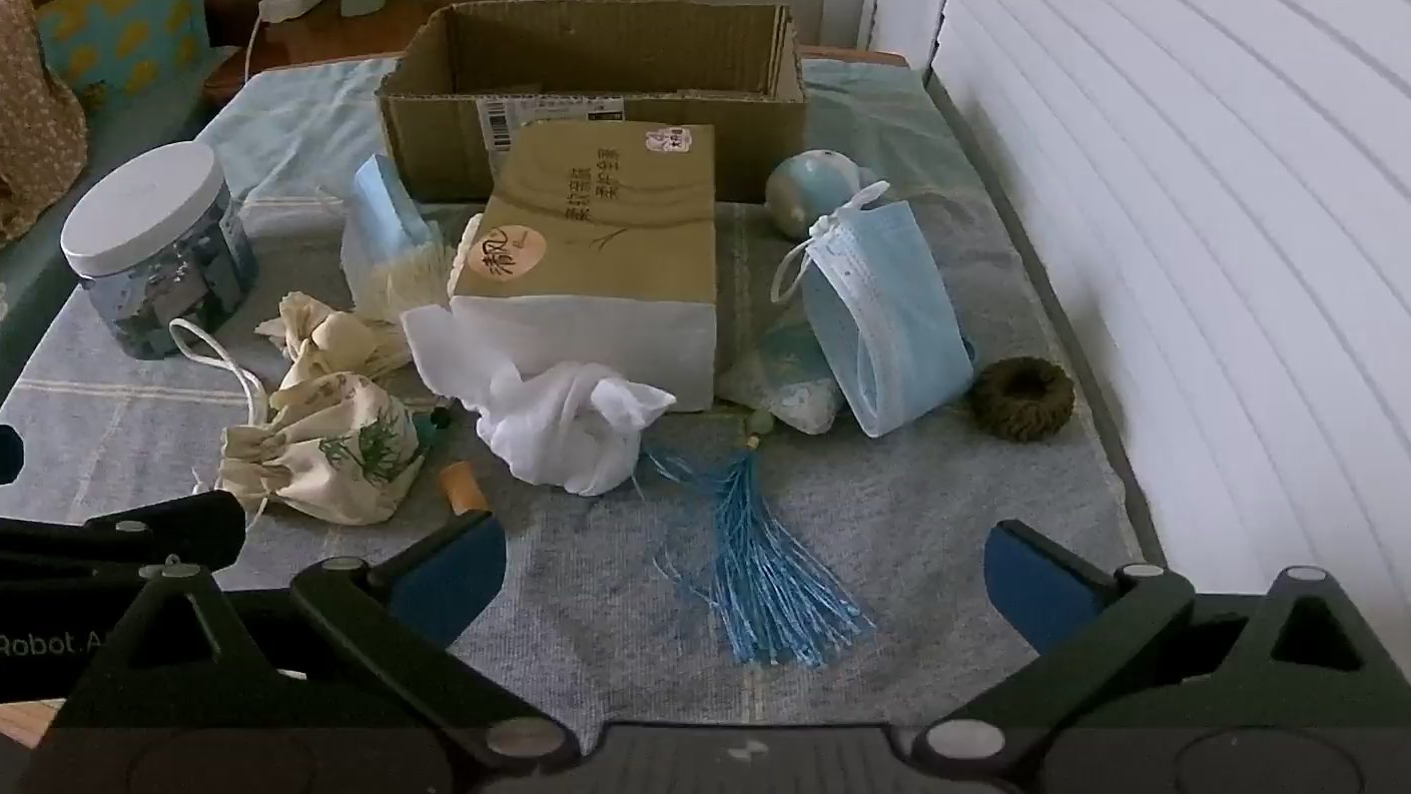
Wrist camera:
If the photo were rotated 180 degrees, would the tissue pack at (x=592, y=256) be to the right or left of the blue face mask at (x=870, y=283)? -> right
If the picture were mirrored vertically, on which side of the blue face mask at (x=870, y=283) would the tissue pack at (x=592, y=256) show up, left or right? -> left
